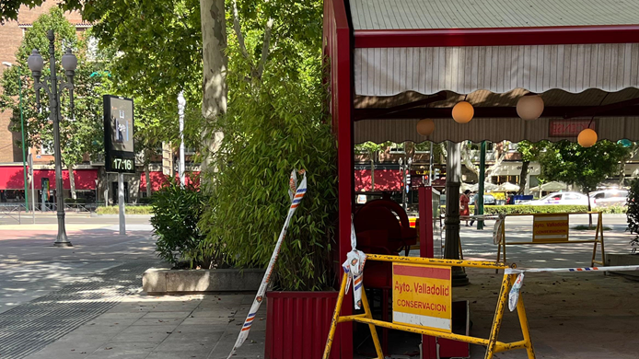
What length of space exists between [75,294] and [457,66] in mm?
7658

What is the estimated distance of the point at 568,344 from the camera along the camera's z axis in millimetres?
6598

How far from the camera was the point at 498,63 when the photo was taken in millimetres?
5327

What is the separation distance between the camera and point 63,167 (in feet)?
174

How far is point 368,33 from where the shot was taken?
5.24 meters

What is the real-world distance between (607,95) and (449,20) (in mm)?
5068

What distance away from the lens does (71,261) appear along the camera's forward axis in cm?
1474

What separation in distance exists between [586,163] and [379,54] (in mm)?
31249

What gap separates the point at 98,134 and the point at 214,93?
39.7 meters

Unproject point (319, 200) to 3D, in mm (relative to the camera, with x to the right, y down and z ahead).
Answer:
(-11, 188, 5652)

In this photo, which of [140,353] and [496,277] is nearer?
[140,353]

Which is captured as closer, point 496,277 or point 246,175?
point 246,175

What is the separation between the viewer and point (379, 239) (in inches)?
251

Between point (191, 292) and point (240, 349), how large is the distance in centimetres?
381

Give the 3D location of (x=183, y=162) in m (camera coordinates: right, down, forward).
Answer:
(-10.53, -1.30, 48.68)

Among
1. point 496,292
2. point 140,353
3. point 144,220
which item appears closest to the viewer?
point 140,353

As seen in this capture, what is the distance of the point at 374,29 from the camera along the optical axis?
5.27 metres

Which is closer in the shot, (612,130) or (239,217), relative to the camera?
(239,217)

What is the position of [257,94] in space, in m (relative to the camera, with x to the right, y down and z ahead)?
(-0.59, -0.80, 6.02)

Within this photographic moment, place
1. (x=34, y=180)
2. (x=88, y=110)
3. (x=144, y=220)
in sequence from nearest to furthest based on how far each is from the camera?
1. (x=144, y=220)
2. (x=88, y=110)
3. (x=34, y=180)

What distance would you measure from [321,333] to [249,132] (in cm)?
193

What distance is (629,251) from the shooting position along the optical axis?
15707 millimetres

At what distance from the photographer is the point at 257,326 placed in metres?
7.65
